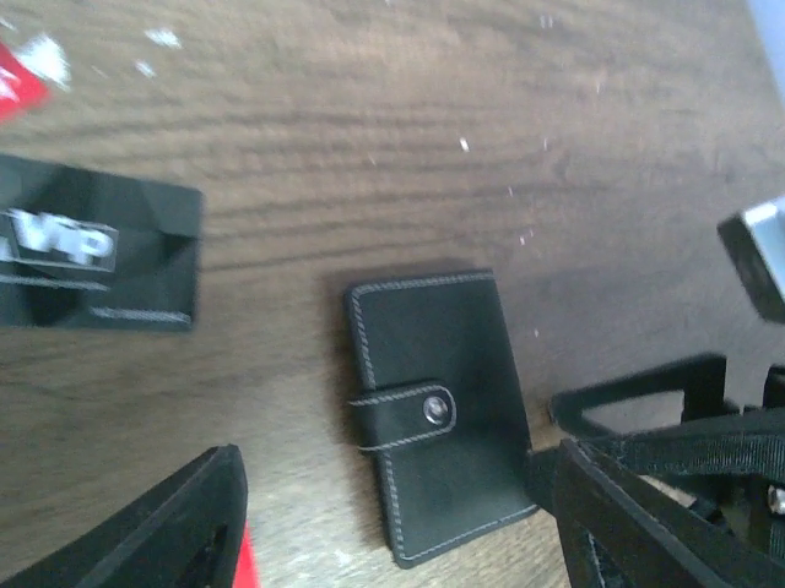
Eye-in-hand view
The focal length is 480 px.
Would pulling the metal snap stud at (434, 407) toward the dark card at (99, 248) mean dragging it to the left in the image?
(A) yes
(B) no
A
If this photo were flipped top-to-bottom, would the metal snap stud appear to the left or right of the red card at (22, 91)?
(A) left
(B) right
B
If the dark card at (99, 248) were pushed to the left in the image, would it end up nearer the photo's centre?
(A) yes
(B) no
B
